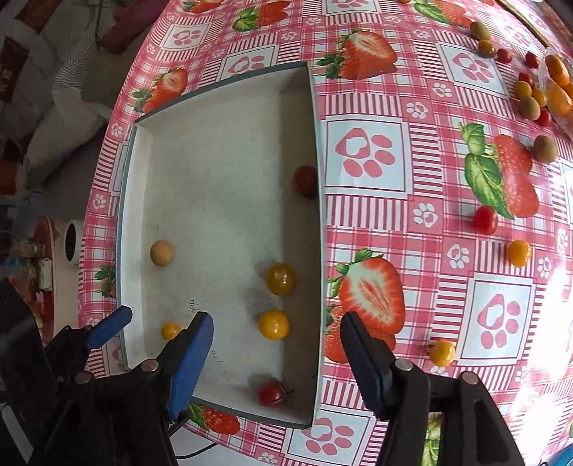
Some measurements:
[request] The spot at (x=329, y=118) is how far from the camera? I need it in inches.
[reply] about 7.9 inches
[request] Along the optical axis, what's the offset from the spot at (x=259, y=209) to the spot at (x=133, y=148)? I need it in inches.
[reply] about 1.3 inches
[request] Camera-to-orange-yellow tomato at (x=273, y=324) range? I need it in inches.
[reply] about 6.6 inches
[request] which is deeper the table at (x=422, y=173) or the spot at (x=213, y=201)
[reply] the spot at (x=213, y=201)
